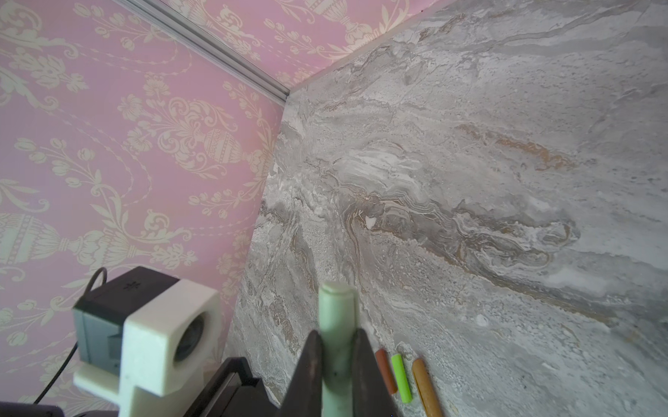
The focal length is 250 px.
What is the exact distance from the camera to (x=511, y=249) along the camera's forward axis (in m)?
0.24

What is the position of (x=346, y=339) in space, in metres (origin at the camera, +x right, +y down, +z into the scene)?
(0.004, 0.042, 0.088)

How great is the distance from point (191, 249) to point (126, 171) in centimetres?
20.9

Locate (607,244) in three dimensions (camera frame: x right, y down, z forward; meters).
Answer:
(0.213, 0.026, 0.195)

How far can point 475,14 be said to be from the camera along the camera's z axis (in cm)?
32.6

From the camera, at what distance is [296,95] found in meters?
0.66

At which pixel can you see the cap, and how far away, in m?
(337, 304), 0.087 m

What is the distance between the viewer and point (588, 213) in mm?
206

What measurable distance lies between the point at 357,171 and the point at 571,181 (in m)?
0.27

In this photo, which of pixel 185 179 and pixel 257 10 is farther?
pixel 185 179

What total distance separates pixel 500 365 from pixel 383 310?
0.13m

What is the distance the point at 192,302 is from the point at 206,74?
0.68m

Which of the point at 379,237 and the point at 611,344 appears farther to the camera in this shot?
the point at 379,237

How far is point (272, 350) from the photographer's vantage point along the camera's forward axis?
18.50 inches

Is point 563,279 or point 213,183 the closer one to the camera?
point 563,279

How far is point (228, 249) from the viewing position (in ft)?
2.22

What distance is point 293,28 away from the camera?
52.1cm

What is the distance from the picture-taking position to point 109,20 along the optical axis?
0.50m
